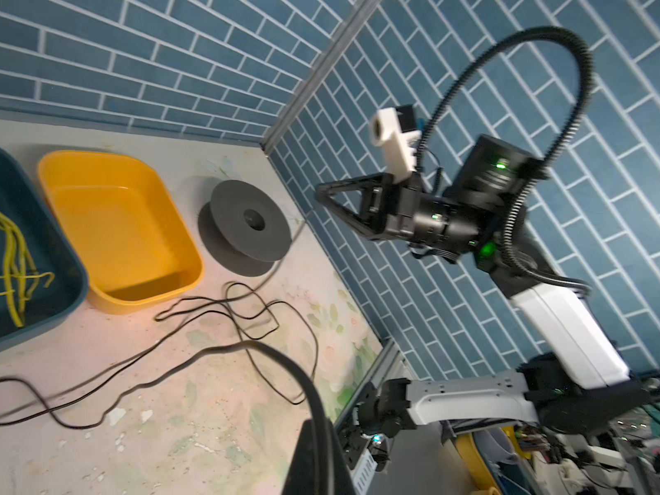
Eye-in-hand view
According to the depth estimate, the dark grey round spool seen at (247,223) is 58.8 cm from the camera.
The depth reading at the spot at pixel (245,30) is 60.3 cm.
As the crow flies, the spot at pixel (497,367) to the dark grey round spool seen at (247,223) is 73.2 cm.
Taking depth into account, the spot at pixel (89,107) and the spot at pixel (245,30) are 33.8 cm apart.
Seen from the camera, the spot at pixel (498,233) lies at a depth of 32.3 cm.
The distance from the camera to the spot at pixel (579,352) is 35.4 cm.
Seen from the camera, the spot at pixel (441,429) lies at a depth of 82.7 cm.
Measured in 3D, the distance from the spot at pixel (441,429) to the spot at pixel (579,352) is 61.8 cm.
